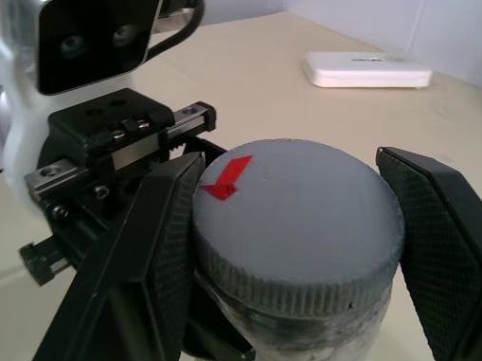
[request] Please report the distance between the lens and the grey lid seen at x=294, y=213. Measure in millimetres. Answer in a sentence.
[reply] The distance from the camera to the grey lid seen at x=294, y=213 is 82 mm.
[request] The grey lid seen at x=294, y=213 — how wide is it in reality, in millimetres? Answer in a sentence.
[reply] For the grey lid seen at x=294, y=213, the width is 44 mm.
